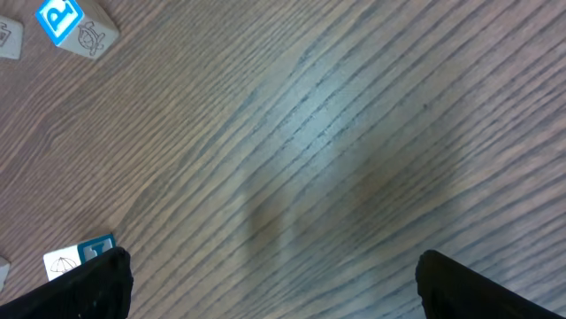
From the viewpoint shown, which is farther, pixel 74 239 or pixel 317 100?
pixel 74 239

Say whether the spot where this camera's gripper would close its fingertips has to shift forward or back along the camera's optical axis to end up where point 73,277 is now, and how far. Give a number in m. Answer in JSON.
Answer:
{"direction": "back", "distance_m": 0.025}

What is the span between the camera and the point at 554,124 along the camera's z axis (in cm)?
14.7

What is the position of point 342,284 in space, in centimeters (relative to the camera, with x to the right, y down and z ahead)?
(3.8, 7.8, 17.6)

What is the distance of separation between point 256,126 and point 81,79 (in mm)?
148

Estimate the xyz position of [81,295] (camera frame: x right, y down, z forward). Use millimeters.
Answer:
(-48, 33, 69)

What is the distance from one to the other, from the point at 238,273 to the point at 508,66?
7.90 inches

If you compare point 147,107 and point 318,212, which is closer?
point 318,212

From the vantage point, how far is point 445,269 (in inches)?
3.17

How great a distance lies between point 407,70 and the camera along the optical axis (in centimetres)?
16.4

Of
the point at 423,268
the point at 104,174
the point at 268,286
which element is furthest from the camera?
the point at 104,174

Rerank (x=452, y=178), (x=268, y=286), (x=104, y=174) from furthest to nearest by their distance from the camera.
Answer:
(x=104, y=174)
(x=268, y=286)
(x=452, y=178)

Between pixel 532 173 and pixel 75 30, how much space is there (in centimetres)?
28.9

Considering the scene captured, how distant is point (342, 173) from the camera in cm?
17.4

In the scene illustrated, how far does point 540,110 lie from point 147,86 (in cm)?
24.1

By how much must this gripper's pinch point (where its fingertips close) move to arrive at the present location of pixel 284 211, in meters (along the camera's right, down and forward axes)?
(0.003, -0.001, 0.089)

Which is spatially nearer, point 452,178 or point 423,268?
point 423,268

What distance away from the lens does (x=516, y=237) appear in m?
0.15

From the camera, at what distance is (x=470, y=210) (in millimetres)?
158

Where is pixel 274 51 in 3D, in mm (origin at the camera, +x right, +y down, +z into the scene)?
(-4, -68, 183)

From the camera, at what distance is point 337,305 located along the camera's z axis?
177 millimetres

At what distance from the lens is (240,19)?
188mm

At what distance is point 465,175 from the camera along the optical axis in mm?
158

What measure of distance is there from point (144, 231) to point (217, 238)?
5.9 centimetres

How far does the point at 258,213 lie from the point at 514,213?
145mm

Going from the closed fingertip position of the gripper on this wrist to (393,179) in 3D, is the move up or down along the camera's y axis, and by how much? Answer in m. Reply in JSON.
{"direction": "up", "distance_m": 0.022}

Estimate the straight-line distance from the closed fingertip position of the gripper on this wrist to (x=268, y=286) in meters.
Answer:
0.11
